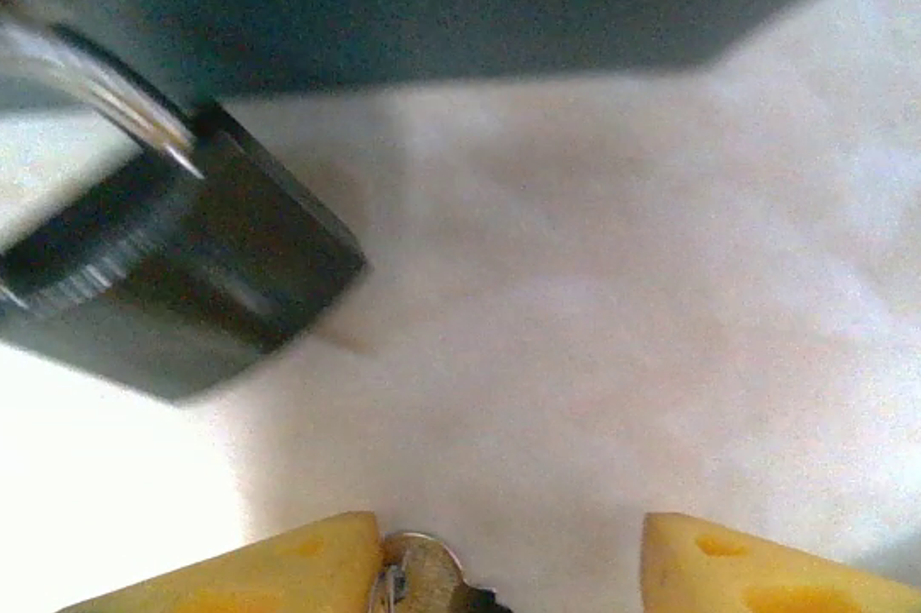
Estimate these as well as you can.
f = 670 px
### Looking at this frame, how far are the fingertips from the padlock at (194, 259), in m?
0.057 meters from the fingertips.

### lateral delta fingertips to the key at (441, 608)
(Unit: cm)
1.0 centimeters to the left, approximately.

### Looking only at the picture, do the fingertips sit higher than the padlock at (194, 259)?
No.

